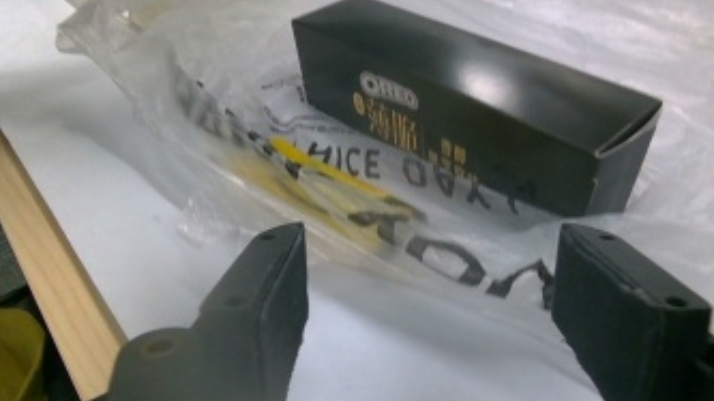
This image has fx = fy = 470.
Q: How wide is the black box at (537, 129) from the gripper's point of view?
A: ~59 mm
